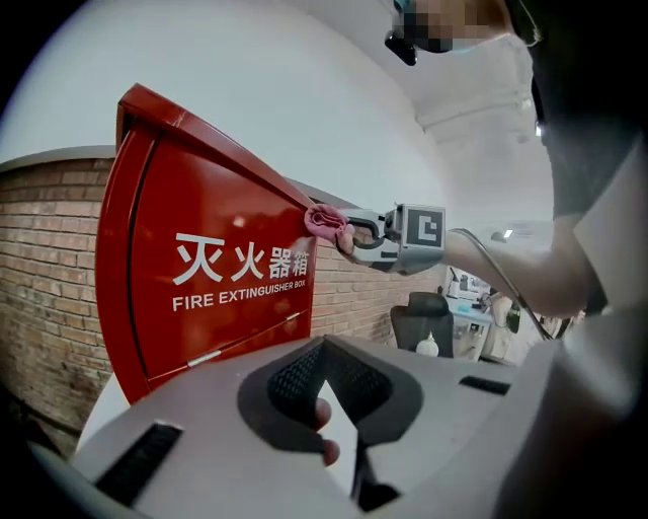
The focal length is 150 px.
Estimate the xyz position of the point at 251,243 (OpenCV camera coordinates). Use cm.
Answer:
(-8.2, -1.9, 16.9)

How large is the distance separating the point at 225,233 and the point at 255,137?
46.1 cm

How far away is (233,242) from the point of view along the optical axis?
0.147 metres

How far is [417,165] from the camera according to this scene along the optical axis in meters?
1.059

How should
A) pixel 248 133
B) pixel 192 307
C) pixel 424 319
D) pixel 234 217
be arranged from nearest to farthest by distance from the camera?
1. pixel 192 307
2. pixel 234 217
3. pixel 248 133
4. pixel 424 319

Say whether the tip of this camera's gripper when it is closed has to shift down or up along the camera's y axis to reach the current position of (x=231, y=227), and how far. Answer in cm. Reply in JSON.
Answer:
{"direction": "up", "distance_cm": 8.7}

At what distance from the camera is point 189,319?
0.107 metres

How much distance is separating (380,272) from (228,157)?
3.483 ft

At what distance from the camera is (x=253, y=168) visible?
0.474ft

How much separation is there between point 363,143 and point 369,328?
3.810 ft

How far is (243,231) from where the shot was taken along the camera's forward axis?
0.513ft

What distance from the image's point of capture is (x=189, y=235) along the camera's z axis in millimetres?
105

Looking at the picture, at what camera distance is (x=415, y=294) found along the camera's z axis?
1004 mm

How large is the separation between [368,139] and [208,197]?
2.959 feet

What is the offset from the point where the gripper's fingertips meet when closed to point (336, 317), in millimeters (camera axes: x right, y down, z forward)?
(76, 269, 715)

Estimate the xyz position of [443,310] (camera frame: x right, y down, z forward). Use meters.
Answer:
(0.886, 0.366, 0.908)

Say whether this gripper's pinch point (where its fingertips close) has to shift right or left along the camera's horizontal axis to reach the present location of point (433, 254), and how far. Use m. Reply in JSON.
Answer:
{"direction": "right", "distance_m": 0.122}

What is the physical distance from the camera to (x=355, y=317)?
0.922m

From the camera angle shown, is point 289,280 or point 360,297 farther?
point 360,297

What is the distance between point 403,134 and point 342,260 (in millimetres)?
1145

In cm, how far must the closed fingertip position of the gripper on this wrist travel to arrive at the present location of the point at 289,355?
4.0

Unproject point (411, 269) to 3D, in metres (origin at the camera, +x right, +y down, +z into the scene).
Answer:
(0.113, 0.011, 0.176)

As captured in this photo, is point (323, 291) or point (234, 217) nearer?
point (234, 217)

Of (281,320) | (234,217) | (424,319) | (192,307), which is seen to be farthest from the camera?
(424,319)

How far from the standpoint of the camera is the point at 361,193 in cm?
67.2

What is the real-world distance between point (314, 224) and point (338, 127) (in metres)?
0.645

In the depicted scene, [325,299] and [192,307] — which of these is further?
[325,299]
